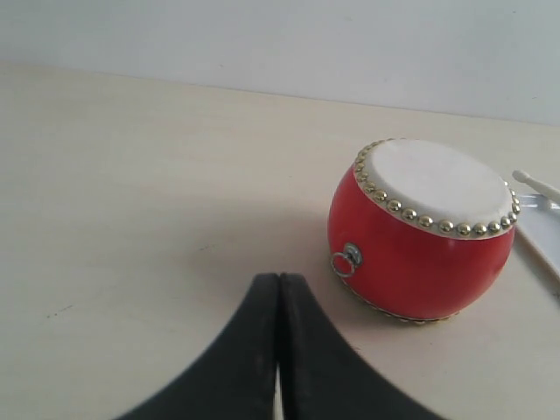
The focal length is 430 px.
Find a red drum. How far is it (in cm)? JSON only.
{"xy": [423, 237], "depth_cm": 28.4}
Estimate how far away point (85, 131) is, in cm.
51.0
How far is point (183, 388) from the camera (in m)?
0.066
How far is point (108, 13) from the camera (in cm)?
60.3
